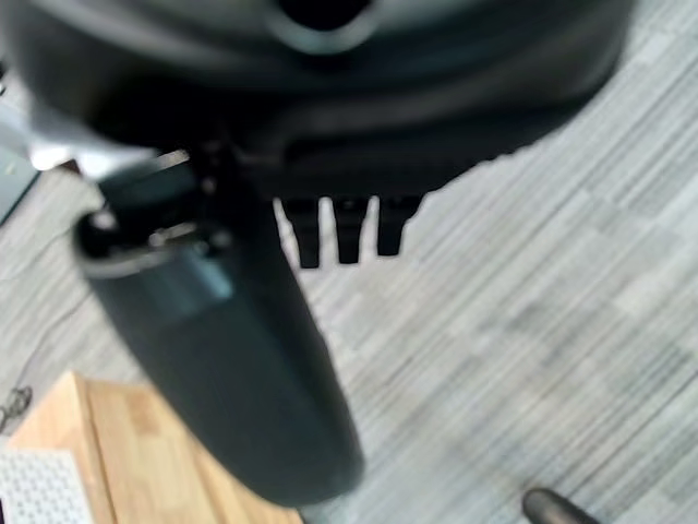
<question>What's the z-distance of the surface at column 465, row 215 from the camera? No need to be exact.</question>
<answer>approximately 72 cm</answer>
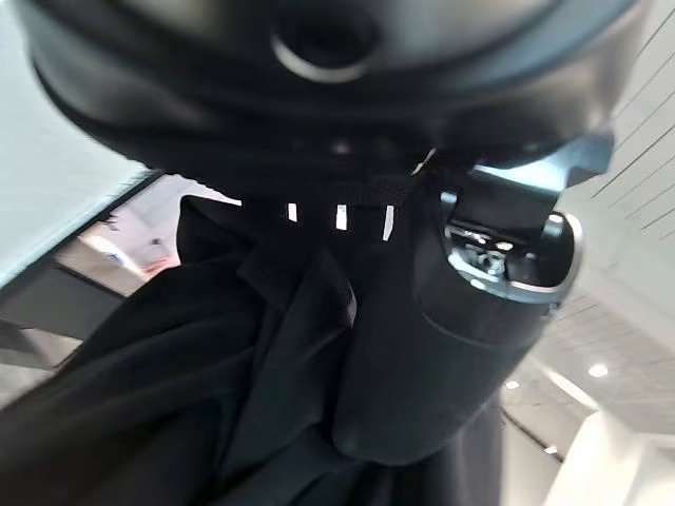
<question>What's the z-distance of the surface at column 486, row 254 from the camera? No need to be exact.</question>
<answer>approximately 6 cm</answer>
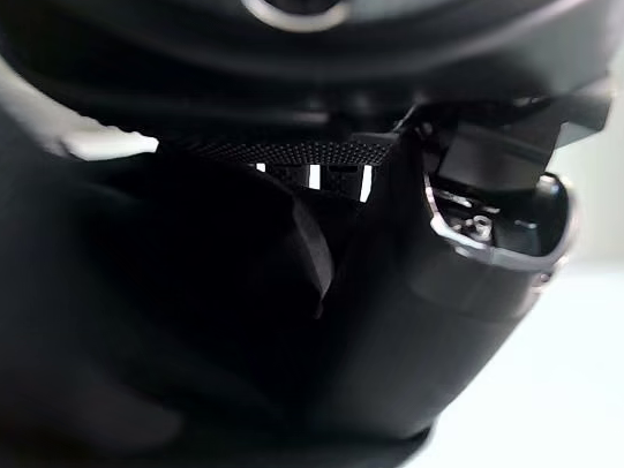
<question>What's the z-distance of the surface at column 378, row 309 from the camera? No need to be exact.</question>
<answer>approximately 7 cm</answer>
